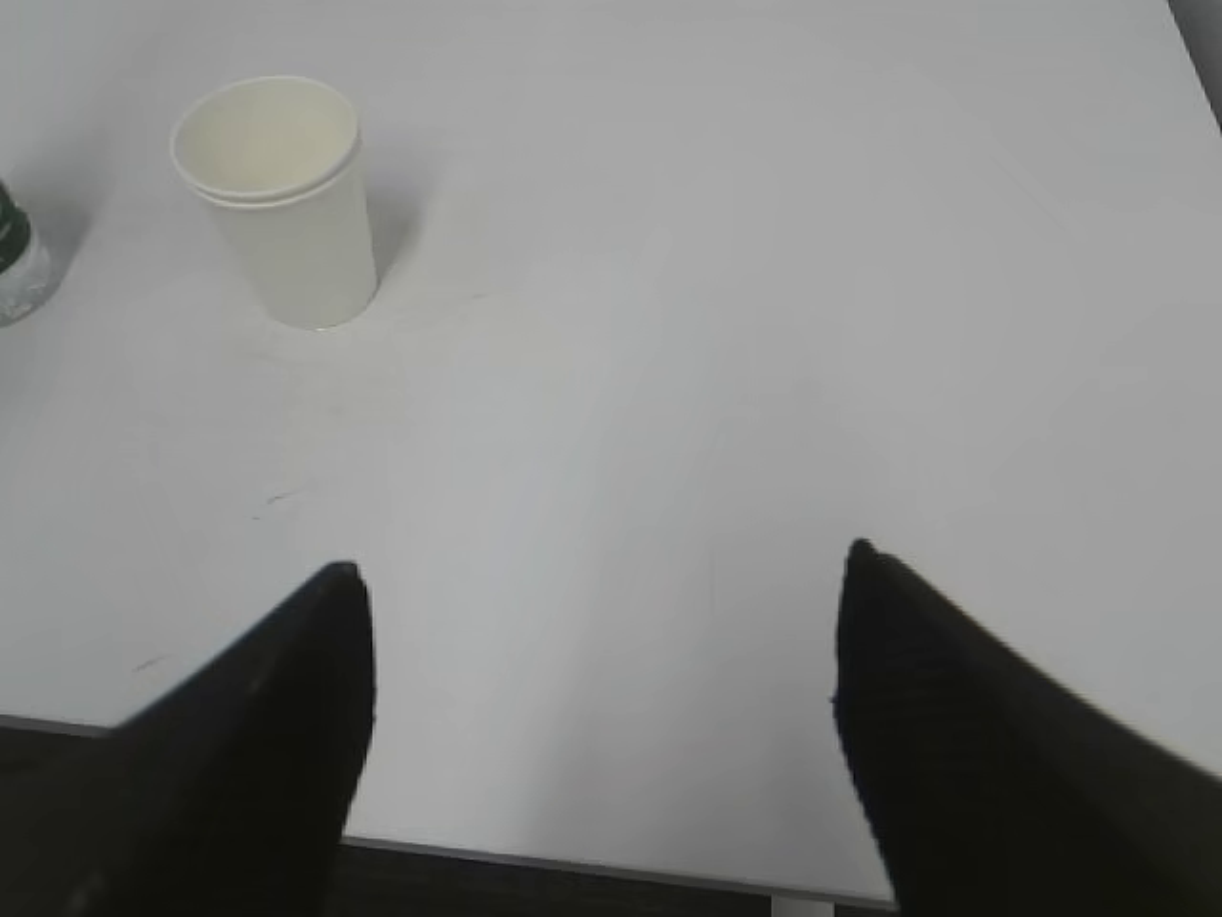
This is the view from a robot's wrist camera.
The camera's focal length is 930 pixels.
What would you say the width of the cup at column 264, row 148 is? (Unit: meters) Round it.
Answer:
0.06 meters
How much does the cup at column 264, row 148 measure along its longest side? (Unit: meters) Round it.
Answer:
0.10 meters
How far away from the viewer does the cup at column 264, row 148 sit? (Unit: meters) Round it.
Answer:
0.39 meters
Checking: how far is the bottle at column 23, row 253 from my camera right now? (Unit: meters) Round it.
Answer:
0.41 meters
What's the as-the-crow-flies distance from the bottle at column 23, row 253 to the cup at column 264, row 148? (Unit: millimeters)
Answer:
123 millimeters
